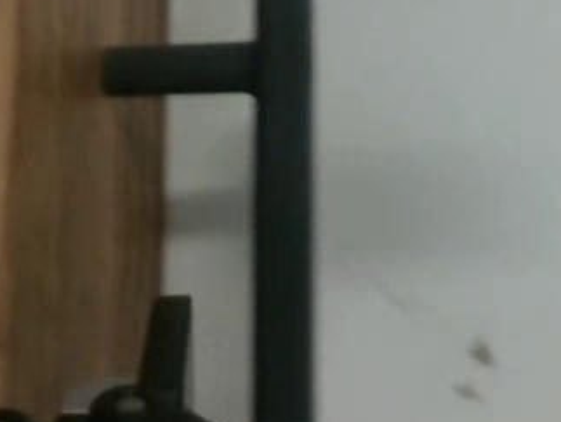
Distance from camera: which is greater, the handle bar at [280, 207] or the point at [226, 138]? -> the point at [226, 138]
